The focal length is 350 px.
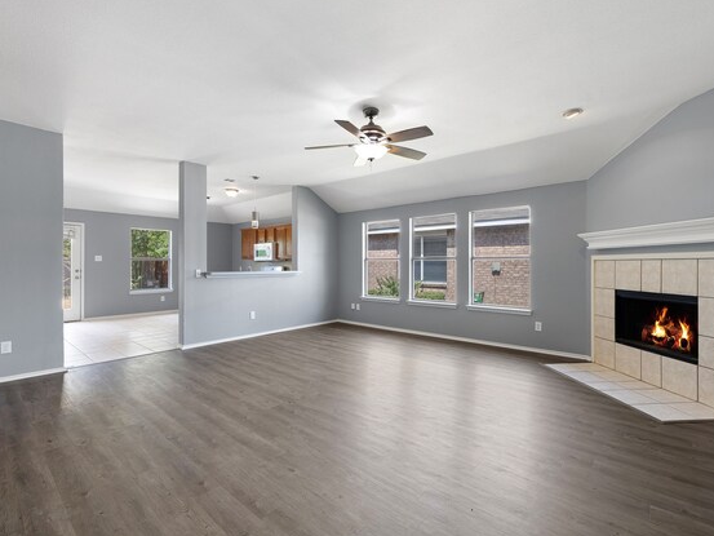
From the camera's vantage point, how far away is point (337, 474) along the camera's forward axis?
6.89 feet

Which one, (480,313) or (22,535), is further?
(480,313)

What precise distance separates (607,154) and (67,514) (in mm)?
5629

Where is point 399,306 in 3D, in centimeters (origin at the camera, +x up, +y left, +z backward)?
(-74, -81, -662)

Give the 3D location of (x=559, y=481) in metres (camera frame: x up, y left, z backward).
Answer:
(-1.24, -1.18, -2.01)

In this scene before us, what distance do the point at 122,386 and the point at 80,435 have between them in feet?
3.60

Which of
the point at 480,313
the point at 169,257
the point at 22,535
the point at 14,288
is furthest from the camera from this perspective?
the point at 169,257

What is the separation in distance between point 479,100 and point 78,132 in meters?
4.32

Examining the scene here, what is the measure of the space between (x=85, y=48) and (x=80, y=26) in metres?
0.26

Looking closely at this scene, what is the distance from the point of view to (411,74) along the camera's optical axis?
106 inches

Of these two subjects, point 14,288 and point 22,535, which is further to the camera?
point 14,288

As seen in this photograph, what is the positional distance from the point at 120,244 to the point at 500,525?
9015 mm

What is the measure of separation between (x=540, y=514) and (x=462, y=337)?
13.4 ft

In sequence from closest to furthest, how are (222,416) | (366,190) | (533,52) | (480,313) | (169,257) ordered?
(533,52) < (222,416) < (480,313) < (366,190) < (169,257)

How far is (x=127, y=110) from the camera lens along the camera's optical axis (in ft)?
11.2

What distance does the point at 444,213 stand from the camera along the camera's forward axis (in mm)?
6015

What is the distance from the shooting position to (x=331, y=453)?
233cm

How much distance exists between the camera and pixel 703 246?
3092 mm

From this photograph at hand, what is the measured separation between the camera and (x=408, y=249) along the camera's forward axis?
6542mm

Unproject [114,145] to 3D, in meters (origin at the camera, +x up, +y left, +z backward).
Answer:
(1.54, 3.04, -4.43)

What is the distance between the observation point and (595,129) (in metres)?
3.73

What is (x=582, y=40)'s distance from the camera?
2.27 meters
